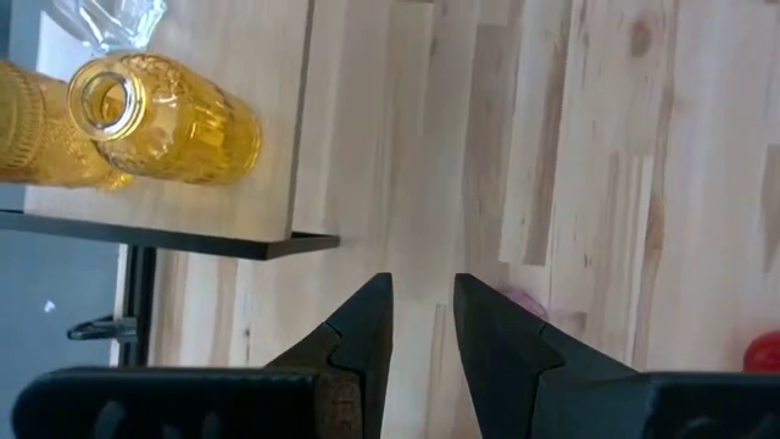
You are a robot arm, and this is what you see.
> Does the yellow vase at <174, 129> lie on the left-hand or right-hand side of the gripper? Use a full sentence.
To line up with the yellow vase at <174, 129>, the gripper must shift left.
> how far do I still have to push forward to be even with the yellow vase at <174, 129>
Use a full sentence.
Looking down the gripper's axis, the fingertips are behind the yellow vase at <174, 129> by 9.3 centimetres.
